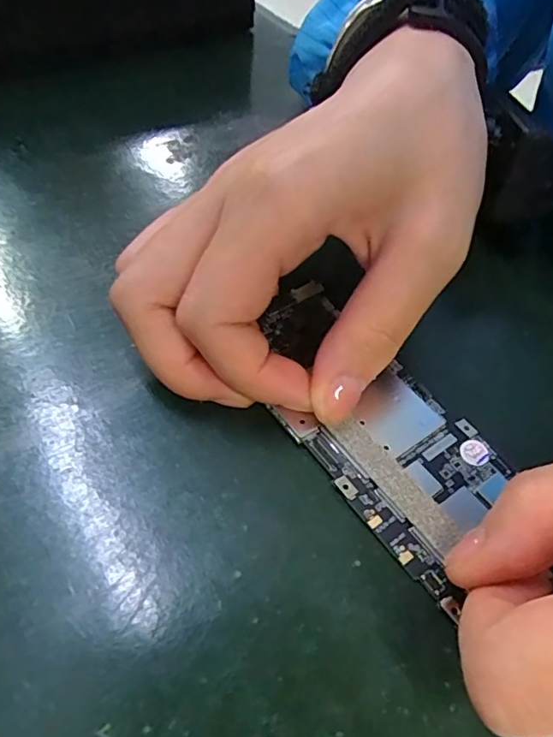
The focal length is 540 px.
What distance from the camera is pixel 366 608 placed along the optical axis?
0.419ft

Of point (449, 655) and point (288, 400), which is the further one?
point (288, 400)

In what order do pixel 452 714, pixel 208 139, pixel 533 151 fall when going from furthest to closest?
1. pixel 208 139
2. pixel 533 151
3. pixel 452 714

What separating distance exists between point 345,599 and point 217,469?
0.047 m

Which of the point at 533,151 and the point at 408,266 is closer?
the point at 408,266

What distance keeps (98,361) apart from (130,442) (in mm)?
31

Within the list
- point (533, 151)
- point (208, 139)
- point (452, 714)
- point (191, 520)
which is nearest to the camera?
point (452, 714)

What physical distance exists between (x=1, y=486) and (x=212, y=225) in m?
0.088

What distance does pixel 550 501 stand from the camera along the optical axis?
0.116 m

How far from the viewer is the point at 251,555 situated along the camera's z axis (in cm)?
13.4

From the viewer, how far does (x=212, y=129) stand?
375mm

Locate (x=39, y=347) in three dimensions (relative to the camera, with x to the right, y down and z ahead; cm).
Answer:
(-7.4, -0.7, 17.0)

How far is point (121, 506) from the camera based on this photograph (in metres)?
0.140

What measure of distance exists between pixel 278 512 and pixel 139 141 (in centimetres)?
29.4

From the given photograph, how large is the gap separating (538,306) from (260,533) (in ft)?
0.458

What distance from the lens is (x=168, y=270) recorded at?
5.69 inches

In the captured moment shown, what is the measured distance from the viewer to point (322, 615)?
0.127 meters

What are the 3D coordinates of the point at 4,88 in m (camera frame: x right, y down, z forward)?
(-0.145, -0.149, 0.292)

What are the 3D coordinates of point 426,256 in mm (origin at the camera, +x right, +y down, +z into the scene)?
(39, -29, 143)

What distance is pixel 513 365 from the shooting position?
21.0 centimetres

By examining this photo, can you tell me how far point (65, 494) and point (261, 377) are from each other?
0.059 m

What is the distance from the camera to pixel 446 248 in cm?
14.4

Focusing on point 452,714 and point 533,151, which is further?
point 533,151
